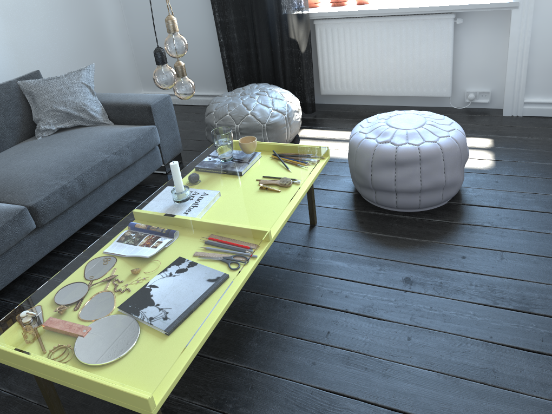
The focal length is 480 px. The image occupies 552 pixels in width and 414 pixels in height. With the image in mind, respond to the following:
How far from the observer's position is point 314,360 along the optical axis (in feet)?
5.59

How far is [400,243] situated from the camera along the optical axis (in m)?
2.19

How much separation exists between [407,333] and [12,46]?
10.2 ft

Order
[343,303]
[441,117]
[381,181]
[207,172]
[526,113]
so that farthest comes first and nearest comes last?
[207,172] → [526,113] → [441,117] → [381,181] → [343,303]

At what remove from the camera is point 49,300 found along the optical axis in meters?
11.1

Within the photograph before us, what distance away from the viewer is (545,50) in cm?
297

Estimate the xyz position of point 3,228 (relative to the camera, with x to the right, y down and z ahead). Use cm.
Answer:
(-115, 9, 204)

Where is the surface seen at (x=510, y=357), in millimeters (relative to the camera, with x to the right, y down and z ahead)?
(764, 487, 1621)

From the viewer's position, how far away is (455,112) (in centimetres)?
340

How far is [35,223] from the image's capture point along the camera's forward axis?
2204mm

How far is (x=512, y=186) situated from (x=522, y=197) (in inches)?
4.3

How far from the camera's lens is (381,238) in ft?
7.36

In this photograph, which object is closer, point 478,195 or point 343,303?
point 343,303

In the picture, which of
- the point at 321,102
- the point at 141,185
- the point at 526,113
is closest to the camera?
the point at 141,185

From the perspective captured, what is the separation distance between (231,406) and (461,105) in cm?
278

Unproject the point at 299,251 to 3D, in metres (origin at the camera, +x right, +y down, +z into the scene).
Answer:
(0.11, 0.20, 2.23)

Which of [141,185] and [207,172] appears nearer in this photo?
[141,185]

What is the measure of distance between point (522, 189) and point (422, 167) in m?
0.62

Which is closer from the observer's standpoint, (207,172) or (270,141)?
(270,141)

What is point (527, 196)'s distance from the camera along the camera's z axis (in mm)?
2387

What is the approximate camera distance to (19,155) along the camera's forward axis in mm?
2630

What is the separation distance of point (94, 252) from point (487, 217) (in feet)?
37.1

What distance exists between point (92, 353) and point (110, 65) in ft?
27.2
